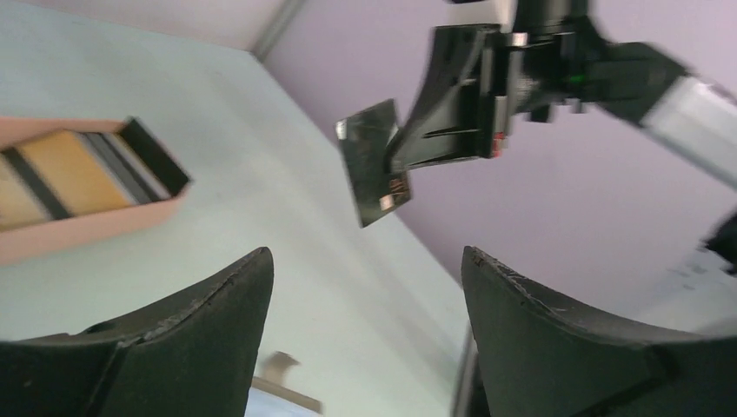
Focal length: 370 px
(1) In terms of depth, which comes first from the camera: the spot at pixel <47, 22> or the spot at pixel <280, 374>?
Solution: spot at pixel <280, 374>
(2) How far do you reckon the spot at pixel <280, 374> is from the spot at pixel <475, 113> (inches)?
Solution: 11.2
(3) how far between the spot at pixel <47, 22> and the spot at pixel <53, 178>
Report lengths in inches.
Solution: 10.7
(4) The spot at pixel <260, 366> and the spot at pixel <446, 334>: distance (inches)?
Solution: 13.7
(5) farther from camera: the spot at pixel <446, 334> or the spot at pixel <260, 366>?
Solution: spot at pixel <446, 334>
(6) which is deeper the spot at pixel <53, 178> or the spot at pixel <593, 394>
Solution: spot at pixel <53, 178>
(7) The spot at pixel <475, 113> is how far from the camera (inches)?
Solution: 11.6
